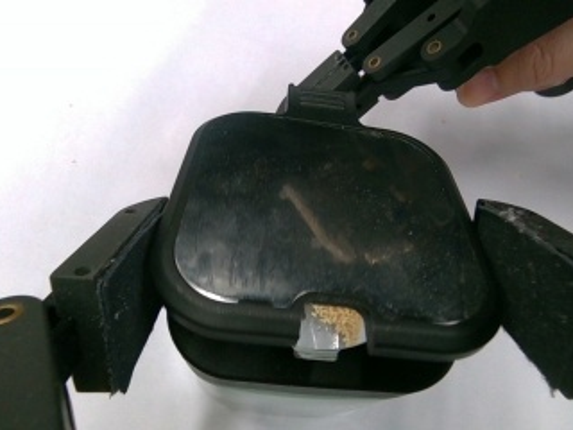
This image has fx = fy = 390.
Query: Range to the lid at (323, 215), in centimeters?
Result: 8.7 centimeters.
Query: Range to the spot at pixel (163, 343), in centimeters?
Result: 16.6 centimeters.
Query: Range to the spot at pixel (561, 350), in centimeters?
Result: 7.3 centimeters.
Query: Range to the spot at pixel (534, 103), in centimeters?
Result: 26.7 centimeters.
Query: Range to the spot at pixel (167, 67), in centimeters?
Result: 25.1 centimeters.
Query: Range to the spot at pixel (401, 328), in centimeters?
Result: 7.5 centimeters.
